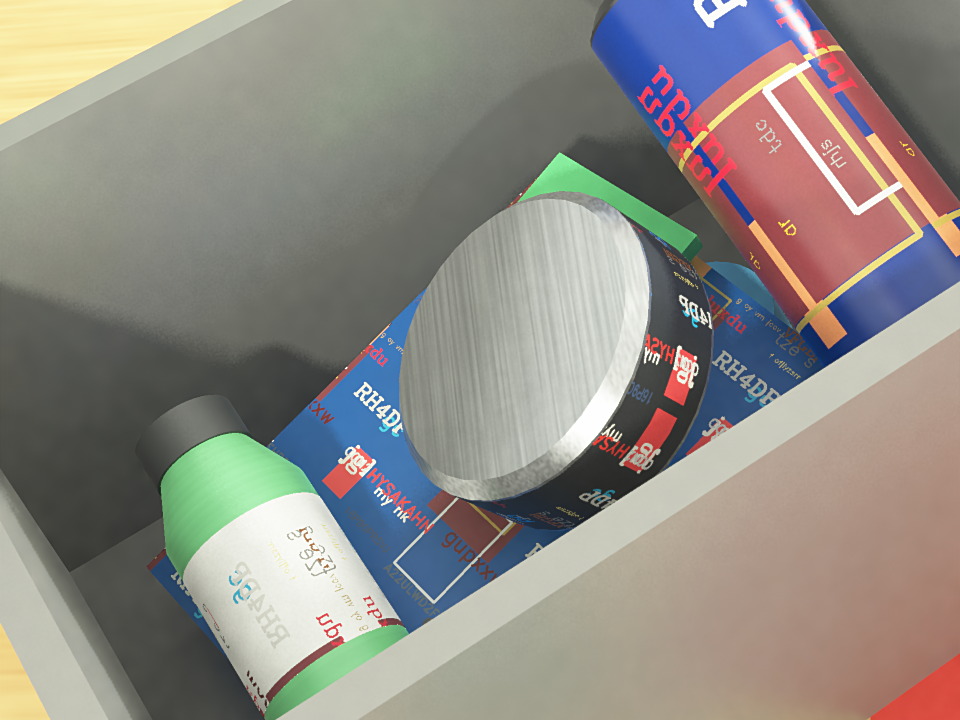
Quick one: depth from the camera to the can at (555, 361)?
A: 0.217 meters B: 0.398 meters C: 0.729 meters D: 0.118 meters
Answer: B: 0.398 meters
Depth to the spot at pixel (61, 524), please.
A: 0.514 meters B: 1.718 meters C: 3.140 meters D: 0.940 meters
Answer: A: 0.514 meters
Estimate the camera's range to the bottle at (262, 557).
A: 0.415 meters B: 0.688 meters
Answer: A: 0.415 meters
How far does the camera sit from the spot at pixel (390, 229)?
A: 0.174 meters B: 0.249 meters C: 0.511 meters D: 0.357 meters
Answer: C: 0.511 meters
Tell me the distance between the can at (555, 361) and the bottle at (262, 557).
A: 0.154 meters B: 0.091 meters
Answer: B: 0.091 meters
